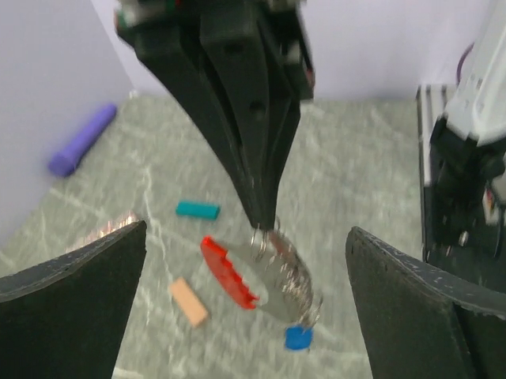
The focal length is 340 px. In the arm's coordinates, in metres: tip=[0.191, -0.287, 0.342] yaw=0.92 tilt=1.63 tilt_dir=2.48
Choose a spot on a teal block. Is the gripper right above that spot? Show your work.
Teal block: at (198, 210)
Going straight down, the gripper lands: below the image
Offset right in the image ≈ -0.157 m
Offset up in the image ≈ 0.284 m
Image right, in the arm's axes = (cos(yaw), sin(yaw)) = (cos(0.92), sin(0.92)) = (0.606, 0.796)
Image up, in the arm's axes = (-sin(yaw), cos(yaw)) = (-0.796, 0.606)
Move = offset right * image right + offset up * image up = -0.157 * (0.606, 0.796) + 0.284 * (-0.796, 0.606) = (-0.321, 0.047) m
Goal = tip + move = (0.191, -0.287) + (-0.321, 0.047) = (-0.130, -0.240) m
Length of the move = sqrt((-0.321)^2 + 0.047^2) = 0.324 m
Lined up (within 0.02 m)? 0.324 >= 0.02, so no
